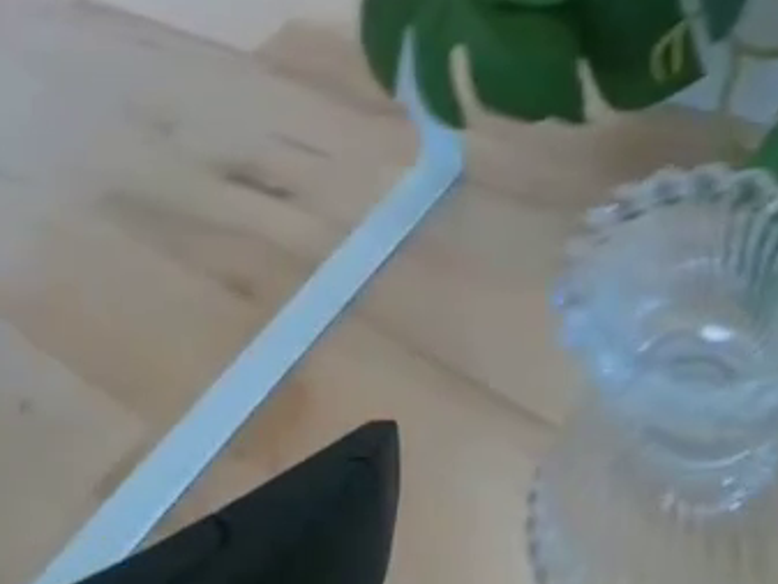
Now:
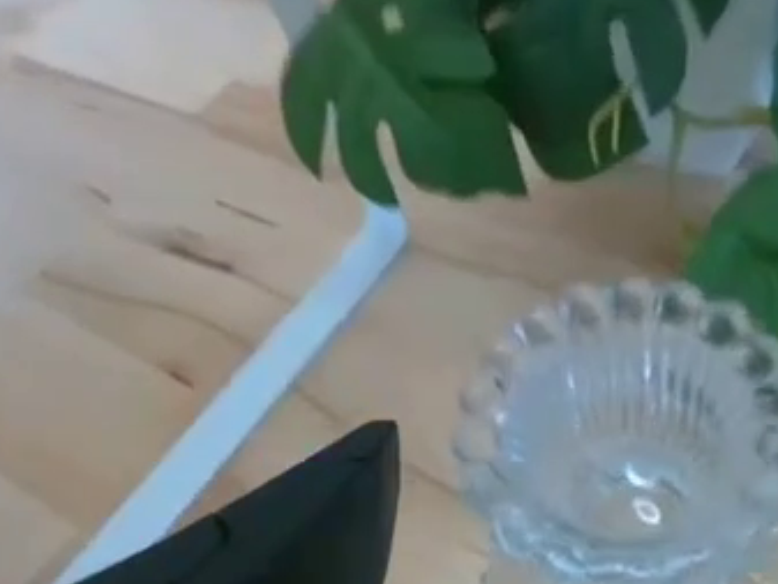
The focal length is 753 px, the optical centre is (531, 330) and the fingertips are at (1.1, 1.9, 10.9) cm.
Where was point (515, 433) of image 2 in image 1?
[606, 296]
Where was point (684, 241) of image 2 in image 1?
[738, 158]
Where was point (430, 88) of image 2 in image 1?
[503, 13]
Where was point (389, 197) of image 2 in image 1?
[457, 119]
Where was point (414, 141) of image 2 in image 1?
[486, 64]
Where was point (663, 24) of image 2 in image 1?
out of view
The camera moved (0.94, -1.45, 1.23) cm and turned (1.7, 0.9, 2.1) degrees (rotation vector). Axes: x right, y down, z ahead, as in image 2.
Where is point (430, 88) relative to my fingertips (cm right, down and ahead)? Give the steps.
In image 1: (503, 13)
Lens distortion: small
With the camera's turn undone = (503, 13) rotated by (-1.7, -0.9, -2.1) degrees = (480, 40)
Shift in x = 480 - 430 = 50 px
Pixels from centre = 480 - 531 = -51 px
Depth = (focal length * move right - pixels from centre * move ahead) / shift = (753 * 0.94 - (-51) * 1.23) / 50 = (707.82 - (-62.73)) / 50 = 770.55 / 50 = 15.4 cm
Right of the camera = (x - centre x) * depth / focal length = (430 - 531) * 15.4 / 753 = -2.1 cm
Down from the camera = (y - centre y) * depth / focal length = (88 - 330) * 15.4 / 753 = -4.9 cm
From the fingertips = (right, down, depth) - fingertips = (-2.1, -4.9, 15.4) - (1.1, 1.9, 10.9) = (-3.2, -6.8, 4.5) cm
Would closing now pinch that exact spot? no
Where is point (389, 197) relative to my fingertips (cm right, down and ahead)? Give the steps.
In image 1: (457, 119)
Lens distortion: small
With the camera's turn undone = (457, 119) rotated by (-1.7, -0.9, -2.1) degrees = (438, 146)
Shift in y = 146 - 197 = -51 px
Pixels from centre = 146 - 330 = -184 px
Depth = (focal length * move down - pixels from centre * move ahead) / shift = (753 * (-1.45) - (-184) * 1.23) / (-51) = (-1091.85 - (-226.32)) / (-51) = -865.53 / (-51) = 17.0 cm
Right of the camera = (x - centre x) * depth / focal length = (389 - 531) * 17.0 / 753 = -3.2 cm
Down from the camera = (y - centre y) * depth / focal length = (197 - 330) * 17.0 / 753 = -3.0 cm
From the fingertips = (right, down, depth) - fingertips = (-3.2, -3.0, 17.0) - (1.1, 1.9, 10.9) = (-4.3, -4.9, 6.1) cm
Would closing now pinch that exact spot? no
